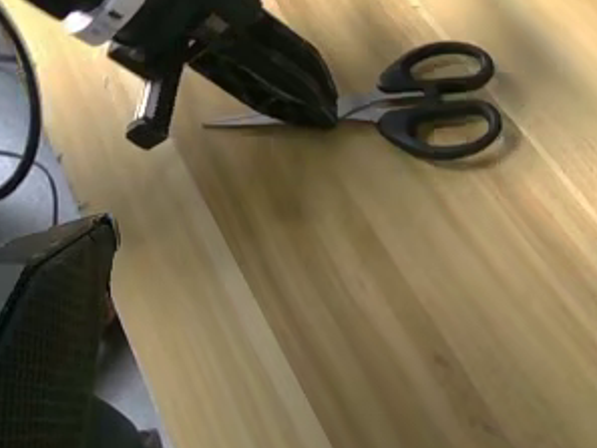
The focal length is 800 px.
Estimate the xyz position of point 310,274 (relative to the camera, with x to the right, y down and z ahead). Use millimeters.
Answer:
(5, 20, 331)

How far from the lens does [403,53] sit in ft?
1.22

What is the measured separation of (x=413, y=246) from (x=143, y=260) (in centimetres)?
11.6

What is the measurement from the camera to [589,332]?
0.997 feet

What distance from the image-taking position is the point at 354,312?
1.053ft

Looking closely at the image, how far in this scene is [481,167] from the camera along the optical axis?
34.1 cm

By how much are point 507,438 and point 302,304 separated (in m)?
0.09

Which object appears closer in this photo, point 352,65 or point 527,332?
point 527,332

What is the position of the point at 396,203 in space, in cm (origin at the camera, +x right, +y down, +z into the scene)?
(4.2, -0.9, 34.0)

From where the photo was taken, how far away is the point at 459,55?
366 millimetres

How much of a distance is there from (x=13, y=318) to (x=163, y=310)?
0.26m

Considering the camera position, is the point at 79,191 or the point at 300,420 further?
the point at 79,191

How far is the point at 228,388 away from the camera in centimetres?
31.5

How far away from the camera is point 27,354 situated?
3.06 inches

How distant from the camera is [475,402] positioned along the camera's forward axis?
299mm

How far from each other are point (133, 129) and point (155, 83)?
21mm

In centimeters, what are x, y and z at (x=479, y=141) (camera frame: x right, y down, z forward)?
(7.7, -3.5, 33.7)

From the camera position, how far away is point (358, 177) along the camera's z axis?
0.35 meters

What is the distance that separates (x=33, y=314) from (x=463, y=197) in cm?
27.4

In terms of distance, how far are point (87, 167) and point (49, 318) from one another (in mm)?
297

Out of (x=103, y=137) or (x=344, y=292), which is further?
(x=103, y=137)
